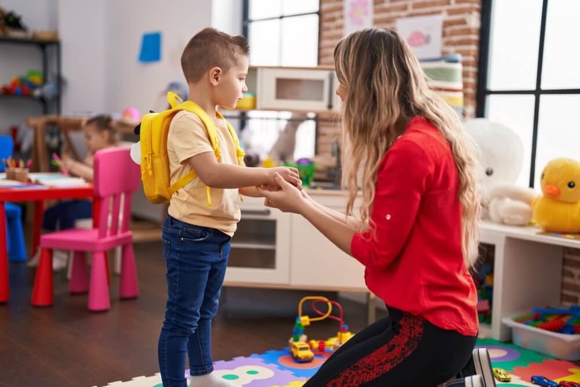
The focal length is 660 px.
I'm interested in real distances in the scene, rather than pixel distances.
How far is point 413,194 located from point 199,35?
2.76ft

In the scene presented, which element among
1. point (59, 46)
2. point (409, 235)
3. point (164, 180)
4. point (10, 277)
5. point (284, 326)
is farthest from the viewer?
point (59, 46)

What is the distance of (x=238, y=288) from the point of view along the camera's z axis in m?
3.80

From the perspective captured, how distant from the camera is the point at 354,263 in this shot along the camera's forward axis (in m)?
3.14

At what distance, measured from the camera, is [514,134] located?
3.09m

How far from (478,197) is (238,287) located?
2459 millimetres

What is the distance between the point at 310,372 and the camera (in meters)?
2.48

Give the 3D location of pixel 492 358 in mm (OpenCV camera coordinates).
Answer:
(822, 672, 2680)

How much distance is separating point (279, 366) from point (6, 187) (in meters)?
1.71

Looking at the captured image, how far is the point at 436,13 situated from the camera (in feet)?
11.2

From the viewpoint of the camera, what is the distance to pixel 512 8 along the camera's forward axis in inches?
129

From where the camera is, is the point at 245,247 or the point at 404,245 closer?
the point at 404,245

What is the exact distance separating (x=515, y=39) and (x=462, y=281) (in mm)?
2206

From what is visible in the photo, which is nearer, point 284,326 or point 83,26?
point 284,326

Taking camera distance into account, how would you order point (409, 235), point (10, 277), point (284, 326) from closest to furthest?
1. point (409, 235)
2. point (284, 326)
3. point (10, 277)

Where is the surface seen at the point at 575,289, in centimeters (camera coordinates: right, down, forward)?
(132, 44, 305)

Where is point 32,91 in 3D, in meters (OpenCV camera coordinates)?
(-2.40, -0.95, 6.14)

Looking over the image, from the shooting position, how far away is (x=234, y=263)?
3260 millimetres

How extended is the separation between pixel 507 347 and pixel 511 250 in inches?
16.5

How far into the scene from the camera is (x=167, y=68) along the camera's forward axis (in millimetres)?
5363

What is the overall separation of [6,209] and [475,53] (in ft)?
9.69

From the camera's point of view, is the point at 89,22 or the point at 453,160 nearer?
the point at 453,160

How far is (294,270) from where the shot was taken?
318 centimetres
